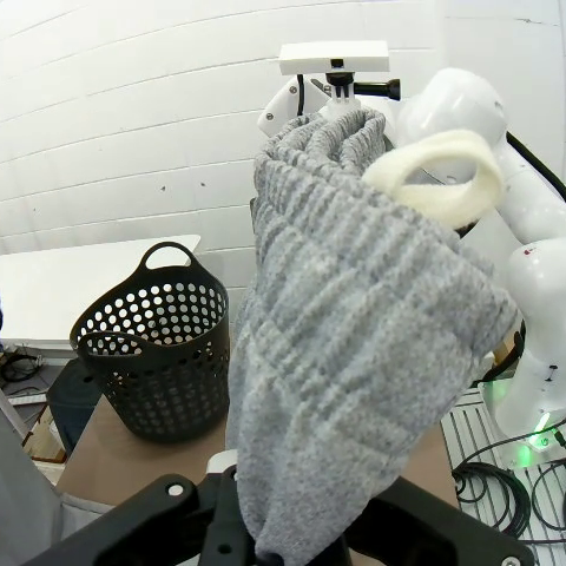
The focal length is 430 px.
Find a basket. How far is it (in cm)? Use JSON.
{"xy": [171, 370], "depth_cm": 54.1}
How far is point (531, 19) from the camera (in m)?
1.10
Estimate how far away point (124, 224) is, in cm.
181.5
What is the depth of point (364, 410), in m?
0.07
